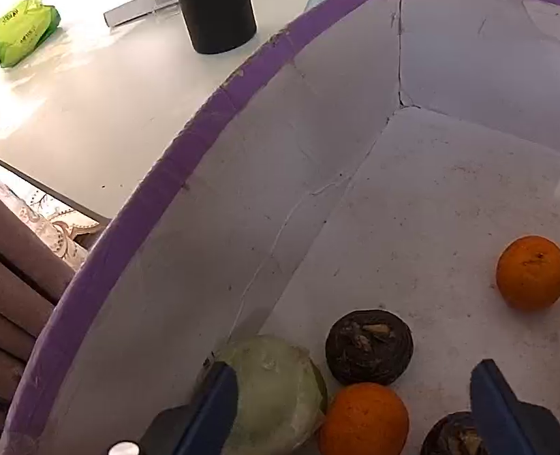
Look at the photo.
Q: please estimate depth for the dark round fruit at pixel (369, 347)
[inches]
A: 7.1 inches, roughly.
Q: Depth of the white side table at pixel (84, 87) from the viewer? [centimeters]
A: The camera is 41.2 centimeters from the white side table at pixel (84, 87).
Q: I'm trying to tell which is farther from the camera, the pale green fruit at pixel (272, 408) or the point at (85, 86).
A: It's the point at (85, 86).
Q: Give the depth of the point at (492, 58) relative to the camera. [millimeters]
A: It's about 231 millimeters away.
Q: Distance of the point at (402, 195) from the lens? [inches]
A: It's 9.9 inches away.
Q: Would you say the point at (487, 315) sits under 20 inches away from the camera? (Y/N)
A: Y
